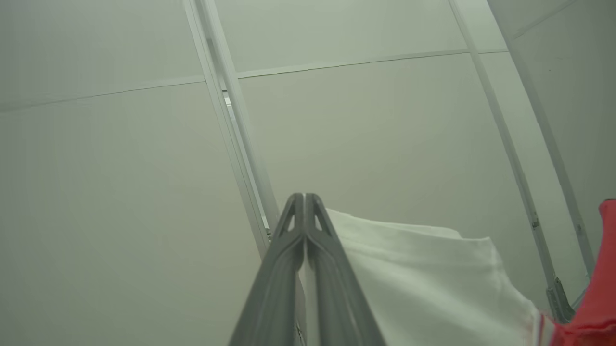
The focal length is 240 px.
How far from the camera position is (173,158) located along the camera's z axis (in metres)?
0.53

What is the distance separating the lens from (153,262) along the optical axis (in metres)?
0.48

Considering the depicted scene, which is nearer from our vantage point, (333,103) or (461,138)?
(333,103)

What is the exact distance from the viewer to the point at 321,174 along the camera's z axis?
61.1cm

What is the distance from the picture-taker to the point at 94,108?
1.604 ft

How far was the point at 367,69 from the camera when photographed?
68.1cm

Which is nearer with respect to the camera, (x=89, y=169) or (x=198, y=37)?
(x=89, y=169)

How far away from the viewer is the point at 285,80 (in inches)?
23.95

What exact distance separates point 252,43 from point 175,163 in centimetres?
36.2

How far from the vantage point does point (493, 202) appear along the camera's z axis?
2.485ft

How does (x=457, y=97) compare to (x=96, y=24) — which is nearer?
(x=96, y=24)

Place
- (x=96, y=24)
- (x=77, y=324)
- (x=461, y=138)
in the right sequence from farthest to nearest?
(x=461, y=138), (x=96, y=24), (x=77, y=324)

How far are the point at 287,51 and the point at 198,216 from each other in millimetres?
477

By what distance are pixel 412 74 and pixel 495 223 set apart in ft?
1.80

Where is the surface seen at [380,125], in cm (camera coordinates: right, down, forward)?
(21.3, -16.7, 67.7)

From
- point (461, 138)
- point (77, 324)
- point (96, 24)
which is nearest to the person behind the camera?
point (77, 324)

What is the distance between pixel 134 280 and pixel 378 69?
0.80 m

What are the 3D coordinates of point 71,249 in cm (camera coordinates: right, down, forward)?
(-44.5, 12.6, 43.1)

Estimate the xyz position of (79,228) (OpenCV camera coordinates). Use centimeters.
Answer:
(-43.8, 8.8, 44.1)

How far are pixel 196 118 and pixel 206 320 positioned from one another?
45.3 cm

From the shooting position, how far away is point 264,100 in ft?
1.94

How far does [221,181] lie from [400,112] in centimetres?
54.1

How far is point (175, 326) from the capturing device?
477 mm
